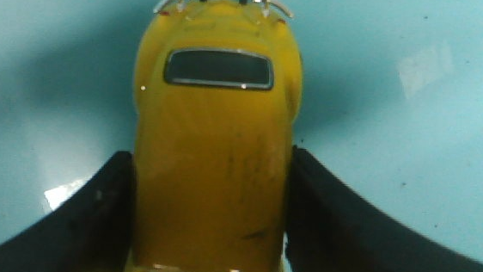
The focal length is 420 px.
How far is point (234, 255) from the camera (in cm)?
10.3
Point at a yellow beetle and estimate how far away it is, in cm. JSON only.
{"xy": [219, 71], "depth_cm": 10.9}
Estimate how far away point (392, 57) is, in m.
0.158
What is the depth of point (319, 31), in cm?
15.4
